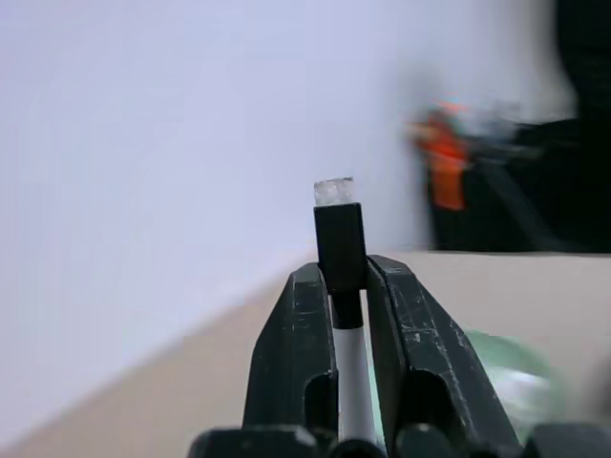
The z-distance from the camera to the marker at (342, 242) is 10.2 centimeters.
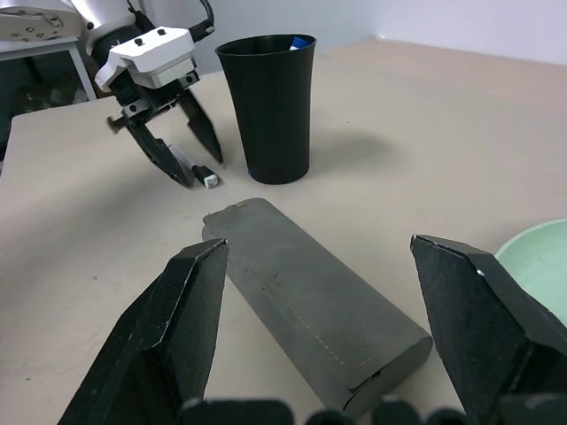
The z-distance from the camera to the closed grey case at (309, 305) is 16.5 centimeters.
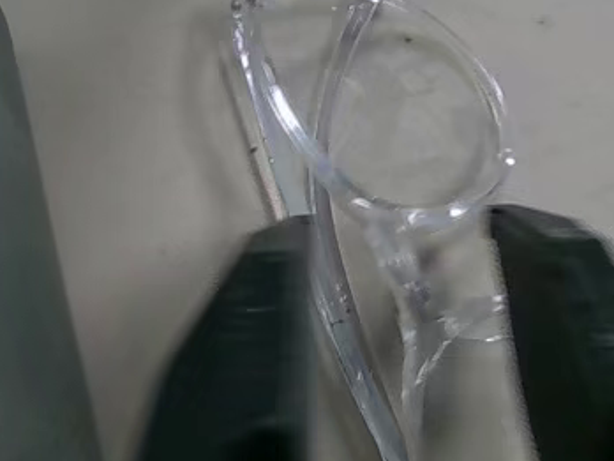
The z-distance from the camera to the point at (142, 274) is 12.2 centimeters.
